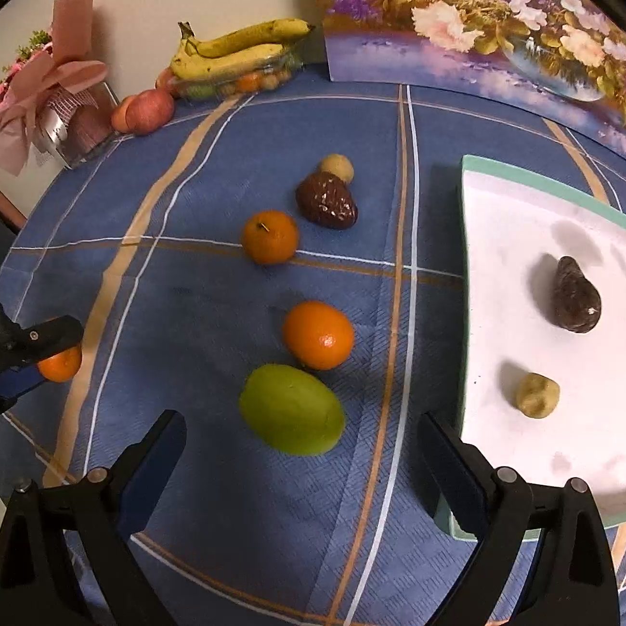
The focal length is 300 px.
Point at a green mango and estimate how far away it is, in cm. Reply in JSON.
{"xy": [285, 405], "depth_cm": 11.9}
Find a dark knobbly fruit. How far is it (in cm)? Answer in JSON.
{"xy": [325, 203], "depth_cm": 17.1}
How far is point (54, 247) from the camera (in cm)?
27.0
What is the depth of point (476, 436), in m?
0.125
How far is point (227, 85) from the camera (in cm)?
29.6
